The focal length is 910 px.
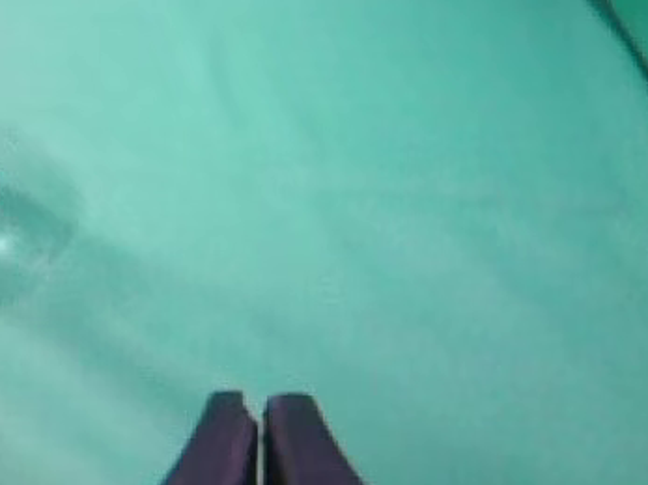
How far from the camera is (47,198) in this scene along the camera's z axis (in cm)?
40.0

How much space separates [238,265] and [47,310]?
7.8cm

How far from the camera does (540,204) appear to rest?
1.395 ft

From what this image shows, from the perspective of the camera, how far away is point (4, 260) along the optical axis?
0.37 metres

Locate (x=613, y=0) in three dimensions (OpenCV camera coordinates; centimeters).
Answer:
(17.5, -14.7, 56.3)

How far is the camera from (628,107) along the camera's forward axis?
495 mm

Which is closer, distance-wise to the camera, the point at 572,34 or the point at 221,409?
the point at 221,409

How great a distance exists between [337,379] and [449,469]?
0.166 ft

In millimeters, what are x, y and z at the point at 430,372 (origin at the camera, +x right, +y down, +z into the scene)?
(39, 47, 345)

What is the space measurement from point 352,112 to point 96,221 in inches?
5.92

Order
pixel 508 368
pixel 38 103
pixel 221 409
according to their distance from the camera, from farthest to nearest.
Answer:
pixel 38 103 > pixel 508 368 > pixel 221 409

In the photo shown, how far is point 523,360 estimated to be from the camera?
1.156ft

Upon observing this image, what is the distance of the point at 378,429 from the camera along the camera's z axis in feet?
1.06

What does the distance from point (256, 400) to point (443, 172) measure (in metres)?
0.16

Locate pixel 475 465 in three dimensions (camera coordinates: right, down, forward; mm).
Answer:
(50, 74, 315)

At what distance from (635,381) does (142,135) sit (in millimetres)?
245

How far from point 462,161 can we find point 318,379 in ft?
0.52

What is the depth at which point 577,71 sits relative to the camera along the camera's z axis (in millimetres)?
520

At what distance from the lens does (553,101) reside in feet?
1.62

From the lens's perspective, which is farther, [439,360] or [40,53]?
[40,53]

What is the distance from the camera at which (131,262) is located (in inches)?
14.73

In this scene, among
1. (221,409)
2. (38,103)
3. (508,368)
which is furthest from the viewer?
(38,103)

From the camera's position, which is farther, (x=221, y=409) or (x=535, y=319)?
(x=535, y=319)
